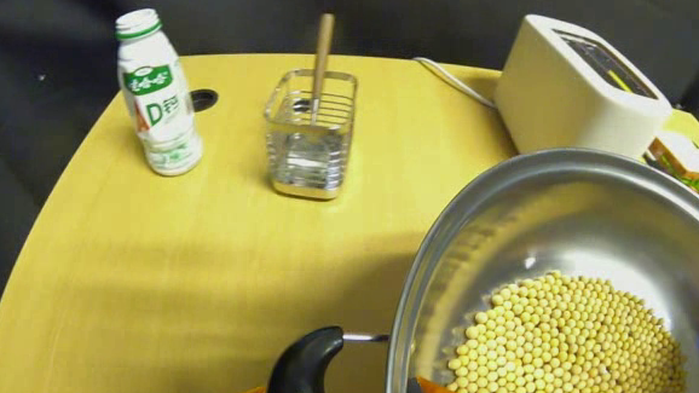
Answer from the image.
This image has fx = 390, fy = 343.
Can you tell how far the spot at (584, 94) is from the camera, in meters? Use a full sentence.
From the lens, the spot at (584, 94) is about 0.328 meters away.
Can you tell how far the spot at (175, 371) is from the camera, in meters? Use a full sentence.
From the lens, the spot at (175, 371) is about 0.254 meters away.
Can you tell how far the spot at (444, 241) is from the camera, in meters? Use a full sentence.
From the lens, the spot at (444, 241) is about 0.148 meters away.
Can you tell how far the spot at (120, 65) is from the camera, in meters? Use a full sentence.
From the lens, the spot at (120, 65) is about 0.285 meters away.
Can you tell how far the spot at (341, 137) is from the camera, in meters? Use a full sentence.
From the lens, the spot at (341, 137) is about 0.337 meters away.
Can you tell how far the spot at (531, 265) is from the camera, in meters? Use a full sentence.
From the lens, the spot at (531, 265) is about 0.211 meters away.
